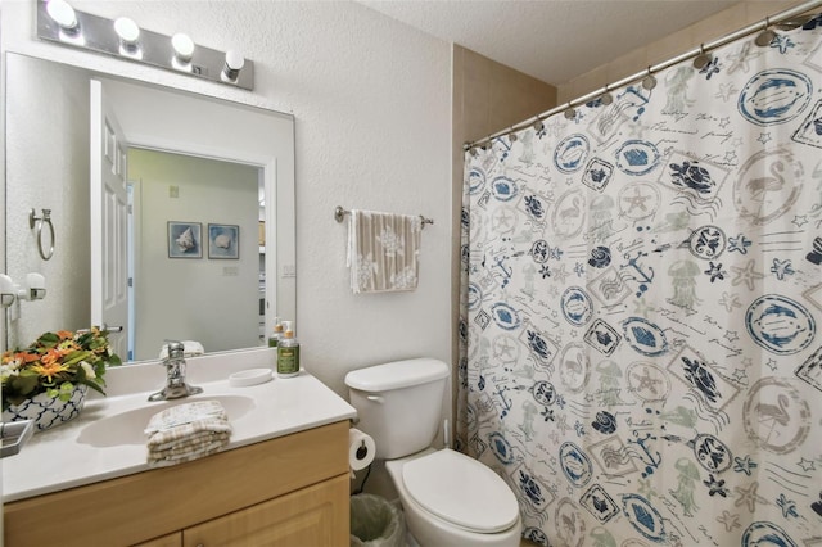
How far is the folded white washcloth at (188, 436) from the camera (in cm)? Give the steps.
Edge pixels: (146, 443), (232, 426)
Real size ~ 19.5 cm
Size in pixels = sqrt((232 - 146)**2 + (443 - 426)**2) = 88 px
Focal length ~ 350 px
Distance = focal length * real size / size in pixels = 350 * 19.5 / 88 = 77.6 cm
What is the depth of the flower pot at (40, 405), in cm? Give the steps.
Edge pixels: (2, 420), (88, 391)
Real size ~ 21.7 cm
Size in pixels = sqrt((88 - 2)**2 + (420 - 391)**2) = 91 px
Distance = focal length * real size / size in pixels = 350 * 21.7 / 91 = 83.5 cm
